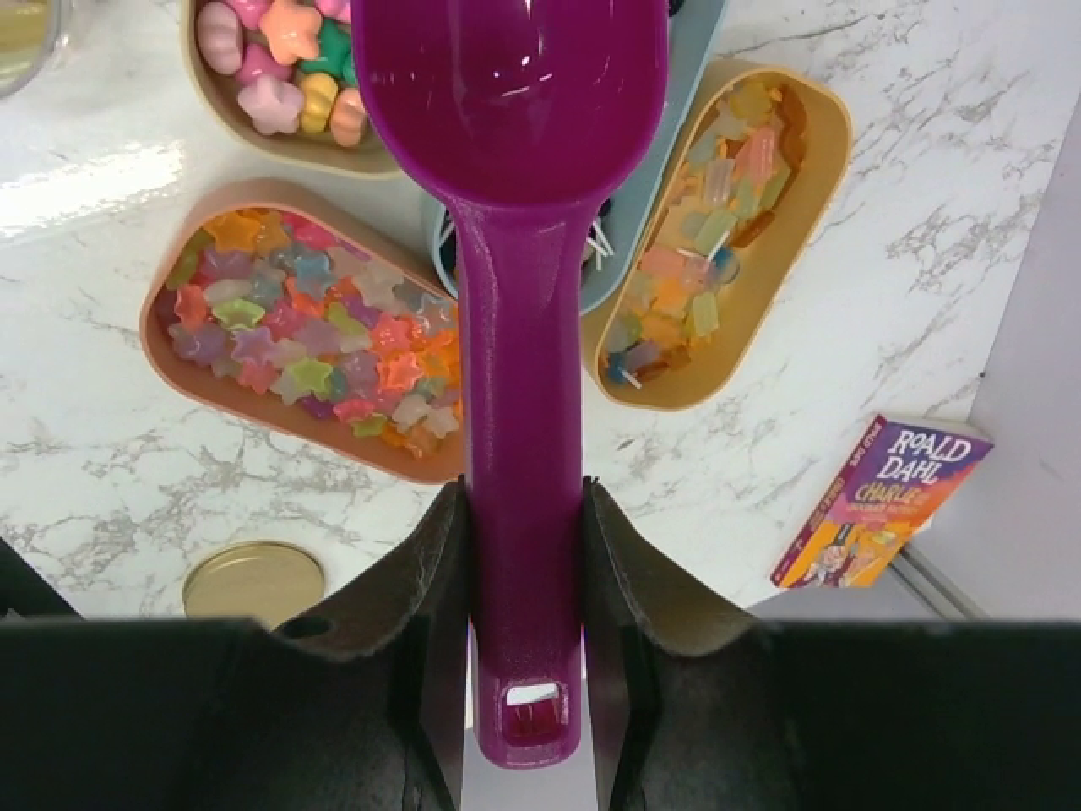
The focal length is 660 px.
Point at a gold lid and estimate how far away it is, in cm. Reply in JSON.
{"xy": [267, 582], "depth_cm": 41.5}
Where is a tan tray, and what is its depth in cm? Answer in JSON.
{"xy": [193, 381], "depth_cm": 29.9}
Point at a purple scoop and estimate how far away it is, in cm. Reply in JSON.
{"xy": [516, 108], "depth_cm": 11.1}
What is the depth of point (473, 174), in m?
0.11
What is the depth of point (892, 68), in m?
0.37
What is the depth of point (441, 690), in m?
0.08
